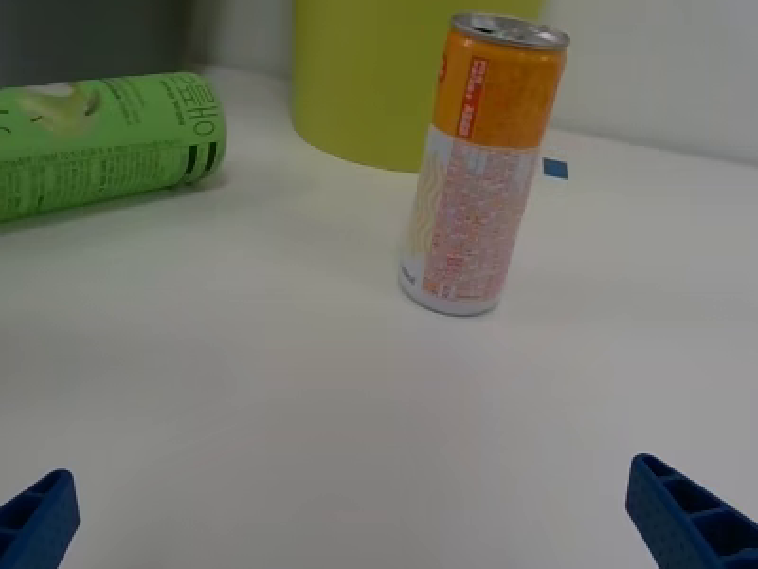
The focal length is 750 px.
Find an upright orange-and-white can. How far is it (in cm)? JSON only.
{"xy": [482, 165], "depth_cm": 32.1}
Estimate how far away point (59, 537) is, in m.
0.141
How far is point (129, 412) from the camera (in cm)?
27.3
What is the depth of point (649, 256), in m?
0.454
